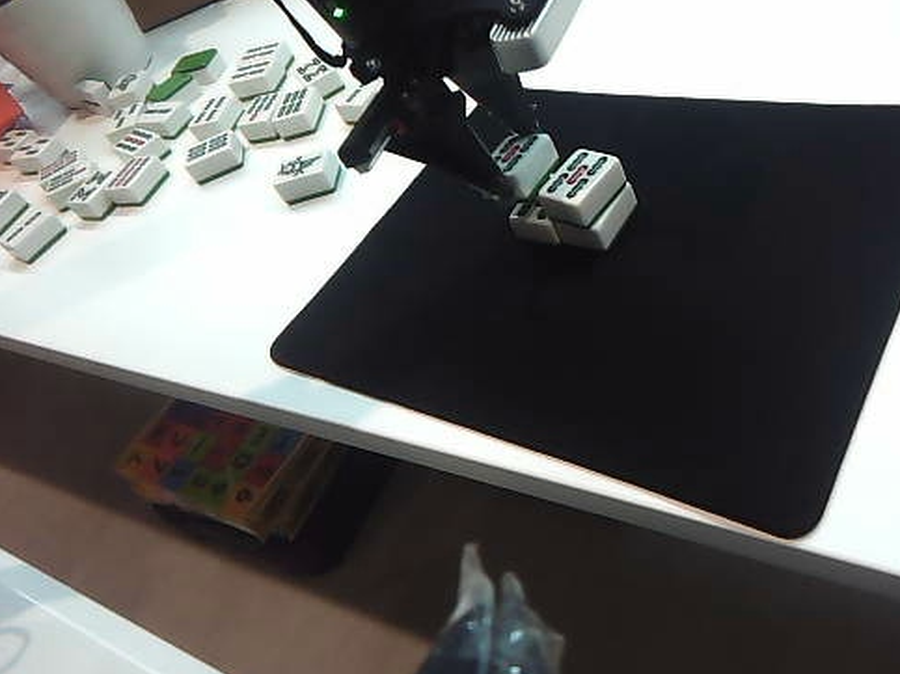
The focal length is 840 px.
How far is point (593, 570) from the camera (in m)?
1.251
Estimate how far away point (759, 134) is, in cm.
54.1
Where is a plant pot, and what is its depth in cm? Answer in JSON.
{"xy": [68, 32], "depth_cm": 90.9}
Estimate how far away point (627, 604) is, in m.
1.200
